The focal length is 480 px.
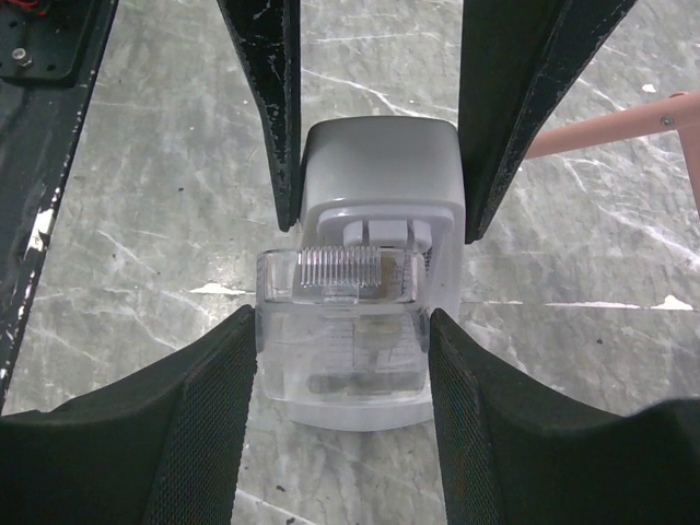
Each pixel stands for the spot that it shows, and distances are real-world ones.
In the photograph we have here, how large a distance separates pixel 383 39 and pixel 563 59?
314 mm

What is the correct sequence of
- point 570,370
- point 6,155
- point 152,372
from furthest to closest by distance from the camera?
point 6,155
point 570,370
point 152,372

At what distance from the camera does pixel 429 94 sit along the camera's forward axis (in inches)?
14.27

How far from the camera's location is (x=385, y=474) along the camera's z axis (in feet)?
0.889

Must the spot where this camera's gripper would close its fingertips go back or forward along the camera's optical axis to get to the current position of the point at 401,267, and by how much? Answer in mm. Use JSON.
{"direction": "back", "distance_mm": 39}

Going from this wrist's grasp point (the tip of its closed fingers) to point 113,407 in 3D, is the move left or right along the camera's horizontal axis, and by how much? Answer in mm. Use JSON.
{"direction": "left", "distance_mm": 35}

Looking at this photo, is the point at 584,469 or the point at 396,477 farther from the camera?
the point at 396,477

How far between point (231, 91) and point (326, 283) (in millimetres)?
300

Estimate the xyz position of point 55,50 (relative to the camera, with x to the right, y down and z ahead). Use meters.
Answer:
(-0.225, -0.161, 0.363)

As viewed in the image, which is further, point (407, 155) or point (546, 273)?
point (546, 273)

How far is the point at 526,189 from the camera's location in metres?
0.334

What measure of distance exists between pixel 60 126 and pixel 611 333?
41.0 centimetres

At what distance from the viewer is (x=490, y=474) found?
0.243 ft

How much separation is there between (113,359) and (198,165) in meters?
0.142

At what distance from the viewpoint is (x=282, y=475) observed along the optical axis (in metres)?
0.271

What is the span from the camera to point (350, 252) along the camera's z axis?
0.110m

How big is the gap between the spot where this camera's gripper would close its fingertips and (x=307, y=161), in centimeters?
5.3

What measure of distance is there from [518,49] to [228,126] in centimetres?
28.4

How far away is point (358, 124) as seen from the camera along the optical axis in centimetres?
11.7

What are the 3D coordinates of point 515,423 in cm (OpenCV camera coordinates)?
(2.2, 2.2, 6.3)

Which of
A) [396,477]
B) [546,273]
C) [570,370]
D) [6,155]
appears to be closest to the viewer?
[396,477]

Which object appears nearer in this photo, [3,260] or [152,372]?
[152,372]

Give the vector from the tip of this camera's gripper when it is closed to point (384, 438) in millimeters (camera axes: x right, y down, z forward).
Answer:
(23, 85, 128)

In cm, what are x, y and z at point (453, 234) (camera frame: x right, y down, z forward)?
(2.6, -0.7, 11.7)

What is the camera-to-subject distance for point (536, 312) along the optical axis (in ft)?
0.996

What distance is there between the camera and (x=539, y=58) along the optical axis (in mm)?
98

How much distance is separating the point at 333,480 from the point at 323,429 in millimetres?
28
